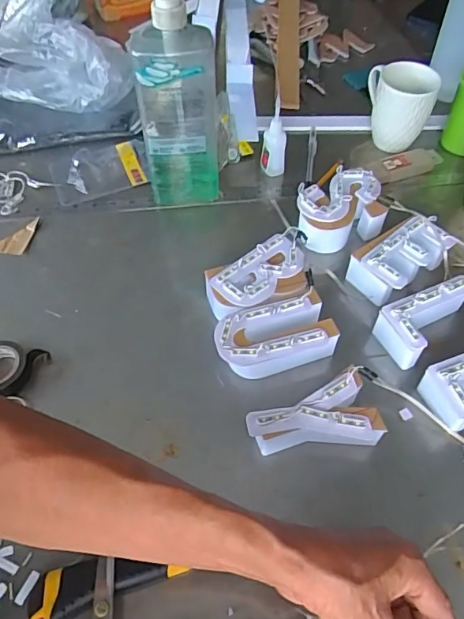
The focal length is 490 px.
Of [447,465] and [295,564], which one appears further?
[447,465]

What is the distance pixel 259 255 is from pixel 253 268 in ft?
0.056

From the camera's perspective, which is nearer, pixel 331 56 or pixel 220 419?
pixel 220 419

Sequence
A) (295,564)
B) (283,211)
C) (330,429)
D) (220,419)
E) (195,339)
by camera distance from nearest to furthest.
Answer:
(295,564), (330,429), (220,419), (195,339), (283,211)

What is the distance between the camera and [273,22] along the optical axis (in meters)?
0.947

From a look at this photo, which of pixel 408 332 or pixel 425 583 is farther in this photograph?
pixel 408 332

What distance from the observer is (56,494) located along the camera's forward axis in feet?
0.911

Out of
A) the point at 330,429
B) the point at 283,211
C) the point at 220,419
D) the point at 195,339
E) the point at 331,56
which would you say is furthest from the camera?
the point at 331,56

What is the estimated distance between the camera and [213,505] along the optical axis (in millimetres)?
306

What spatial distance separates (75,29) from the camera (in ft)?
2.304

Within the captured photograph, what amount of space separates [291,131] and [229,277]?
0.345 m

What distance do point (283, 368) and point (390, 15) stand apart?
2.913ft

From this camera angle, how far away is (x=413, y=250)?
21.96 inches

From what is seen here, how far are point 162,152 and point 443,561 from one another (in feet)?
1.689

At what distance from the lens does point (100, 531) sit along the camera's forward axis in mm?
290

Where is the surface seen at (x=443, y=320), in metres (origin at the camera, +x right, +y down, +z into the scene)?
(0.245, 0.012, 0.564)

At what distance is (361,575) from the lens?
31.1 centimetres

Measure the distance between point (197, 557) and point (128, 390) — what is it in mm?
236

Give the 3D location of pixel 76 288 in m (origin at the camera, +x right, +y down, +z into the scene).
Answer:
(-0.185, -0.025, 0.579)

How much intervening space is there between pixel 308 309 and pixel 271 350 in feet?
0.234

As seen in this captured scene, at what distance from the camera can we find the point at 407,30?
0.987m

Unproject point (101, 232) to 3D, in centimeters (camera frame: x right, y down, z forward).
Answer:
(-17.0, -10.0, 63.2)

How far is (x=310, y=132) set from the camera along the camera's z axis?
76.4 centimetres
